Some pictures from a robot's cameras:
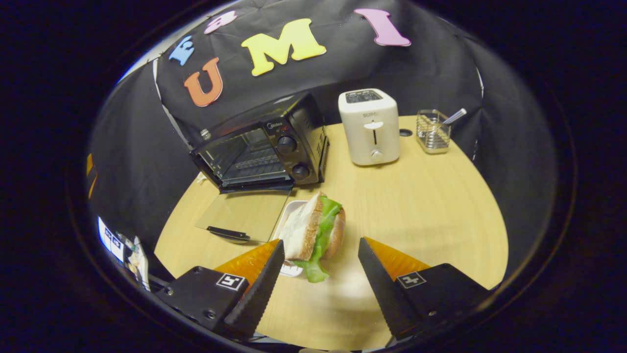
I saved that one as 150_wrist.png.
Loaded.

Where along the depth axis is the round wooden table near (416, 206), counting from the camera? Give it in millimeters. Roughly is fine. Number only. 236
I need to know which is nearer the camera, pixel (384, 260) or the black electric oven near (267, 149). pixel (384, 260)
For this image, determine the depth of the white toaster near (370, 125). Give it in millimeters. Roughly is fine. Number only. 262
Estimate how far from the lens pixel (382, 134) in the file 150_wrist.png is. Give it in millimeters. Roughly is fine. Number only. 274
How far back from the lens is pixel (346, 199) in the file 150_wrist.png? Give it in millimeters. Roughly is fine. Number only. 302
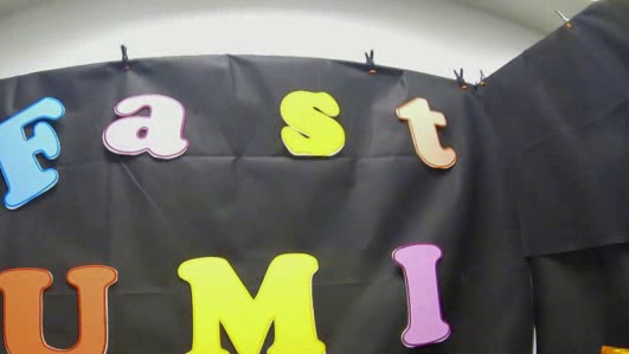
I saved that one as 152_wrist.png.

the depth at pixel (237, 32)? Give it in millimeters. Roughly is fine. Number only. 1325
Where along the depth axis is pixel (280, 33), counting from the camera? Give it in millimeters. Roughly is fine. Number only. 1364
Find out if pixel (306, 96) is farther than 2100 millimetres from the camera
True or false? False.
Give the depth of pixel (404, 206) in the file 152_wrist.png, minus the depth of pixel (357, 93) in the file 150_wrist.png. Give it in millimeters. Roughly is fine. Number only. 752
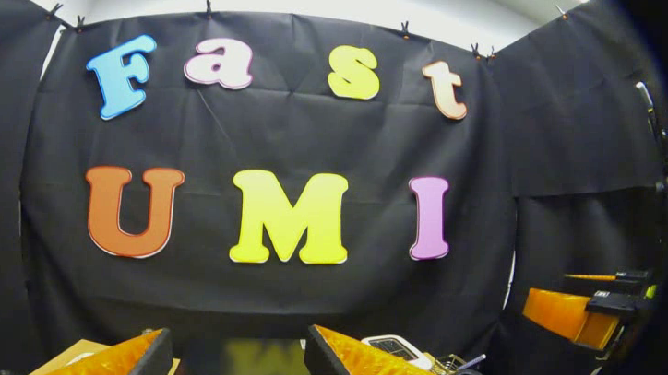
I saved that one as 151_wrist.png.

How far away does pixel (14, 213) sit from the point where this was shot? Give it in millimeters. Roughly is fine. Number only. 485
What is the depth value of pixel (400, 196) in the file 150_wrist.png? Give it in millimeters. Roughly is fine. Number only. 264
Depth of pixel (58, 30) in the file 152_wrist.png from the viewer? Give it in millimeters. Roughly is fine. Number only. 1198
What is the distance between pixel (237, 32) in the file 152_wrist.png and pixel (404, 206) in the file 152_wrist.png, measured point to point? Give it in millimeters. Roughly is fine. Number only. 900
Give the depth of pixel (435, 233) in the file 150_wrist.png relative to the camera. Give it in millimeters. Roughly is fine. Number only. 184
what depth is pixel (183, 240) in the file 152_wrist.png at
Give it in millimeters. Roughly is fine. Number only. 870
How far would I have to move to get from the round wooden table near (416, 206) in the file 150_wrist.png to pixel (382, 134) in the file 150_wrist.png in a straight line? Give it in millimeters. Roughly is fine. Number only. 165
